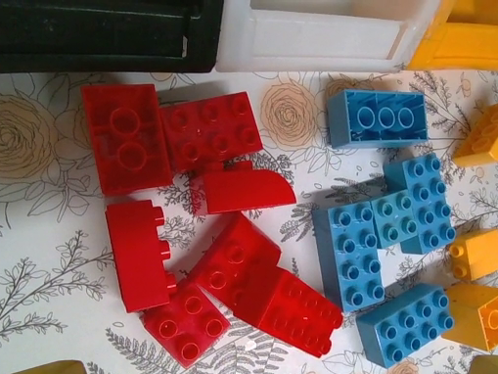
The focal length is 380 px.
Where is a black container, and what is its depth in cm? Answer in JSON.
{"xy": [0, 34], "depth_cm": 13.7}
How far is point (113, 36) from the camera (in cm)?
15.4
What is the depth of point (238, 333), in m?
0.22
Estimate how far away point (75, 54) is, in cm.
15.2
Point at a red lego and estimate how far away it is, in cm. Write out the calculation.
Position in the image: (122, 112)
Edges: (117, 86), (138, 189)
Apparent size = sqrt((138 - 117)^2 + (189 - 86)^2) = 105 px
Real size: about 4.7 cm
Distance = focal length * real size / apparent size = 380 * 4.7 / 105 = 17.0 cm
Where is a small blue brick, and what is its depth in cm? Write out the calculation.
Position in the image: (405, 323)
Edges: (364, 347), (449, 301)
Apparent size = sqrt((449 - 364)^2 + (347 - 301)^2) = 97 px
Real size: about 6.6 cm
Distance = focal length * real size / apparent size = 380 * 6.6 / 97 = 25.9 cm
